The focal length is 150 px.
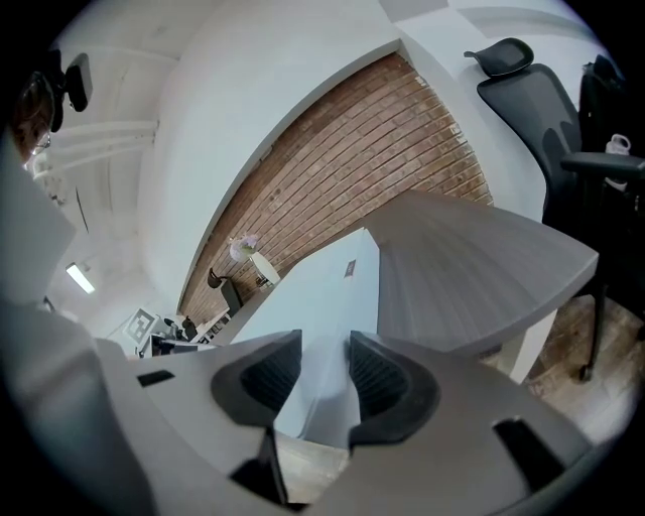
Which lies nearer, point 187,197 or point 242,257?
point 242,257

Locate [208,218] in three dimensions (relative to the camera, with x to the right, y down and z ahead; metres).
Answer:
(-0.958, -0.320, 1.044)

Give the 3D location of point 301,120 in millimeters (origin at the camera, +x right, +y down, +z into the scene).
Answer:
(-136, -794, 701)

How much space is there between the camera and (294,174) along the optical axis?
2.829ft

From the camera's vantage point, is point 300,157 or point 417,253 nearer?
point 417,253

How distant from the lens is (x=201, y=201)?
0.99 meters

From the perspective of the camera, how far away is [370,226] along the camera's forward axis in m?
0.60

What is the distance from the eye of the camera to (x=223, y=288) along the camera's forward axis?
1.54 meters

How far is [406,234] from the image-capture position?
322 millimetres

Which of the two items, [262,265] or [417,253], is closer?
[417,253]

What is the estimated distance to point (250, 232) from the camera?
1.15 metres

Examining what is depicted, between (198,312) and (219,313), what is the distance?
3.302 ft

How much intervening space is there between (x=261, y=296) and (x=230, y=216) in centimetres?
80.3

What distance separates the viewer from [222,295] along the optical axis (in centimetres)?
174.9

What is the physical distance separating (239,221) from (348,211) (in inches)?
34.90

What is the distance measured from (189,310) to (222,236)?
283.0 centimetres

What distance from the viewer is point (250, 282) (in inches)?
56.75
